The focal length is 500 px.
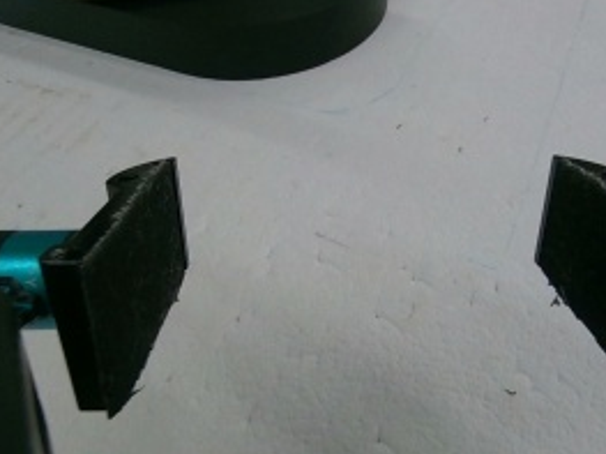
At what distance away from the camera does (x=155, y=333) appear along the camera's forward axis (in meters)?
0.093

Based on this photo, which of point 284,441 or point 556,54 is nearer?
point 284,441

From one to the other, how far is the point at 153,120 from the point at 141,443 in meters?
0.145

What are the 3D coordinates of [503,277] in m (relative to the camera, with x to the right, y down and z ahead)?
(0.069, 0.017, 0.170)

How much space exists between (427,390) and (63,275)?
0.371ft

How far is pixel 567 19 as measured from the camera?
0.873ft

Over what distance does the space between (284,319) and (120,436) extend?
5.9cm

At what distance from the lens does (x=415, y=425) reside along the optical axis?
5.60 inches

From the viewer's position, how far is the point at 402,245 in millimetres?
181

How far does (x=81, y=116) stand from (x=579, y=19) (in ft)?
0.870

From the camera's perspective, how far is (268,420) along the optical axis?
0.146m

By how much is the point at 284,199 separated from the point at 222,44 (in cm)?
8.9

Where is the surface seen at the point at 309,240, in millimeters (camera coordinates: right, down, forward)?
(3, 5, 185)

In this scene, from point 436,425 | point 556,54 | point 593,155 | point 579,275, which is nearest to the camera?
point 579,275

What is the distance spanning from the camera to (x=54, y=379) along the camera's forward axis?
159 millimetres

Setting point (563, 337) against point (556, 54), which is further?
point (556, 54)

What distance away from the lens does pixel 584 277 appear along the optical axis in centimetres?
9.3

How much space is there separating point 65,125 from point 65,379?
128mm

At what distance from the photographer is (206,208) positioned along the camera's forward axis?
7.81 inches

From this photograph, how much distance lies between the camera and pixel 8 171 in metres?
0.218

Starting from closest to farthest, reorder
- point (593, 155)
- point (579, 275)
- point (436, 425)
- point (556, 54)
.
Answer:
point (579, 275), point (436, 425), point (593, 155), point (556, 54)

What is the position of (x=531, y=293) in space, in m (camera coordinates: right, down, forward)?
(0.077, 0.022, 0.165)
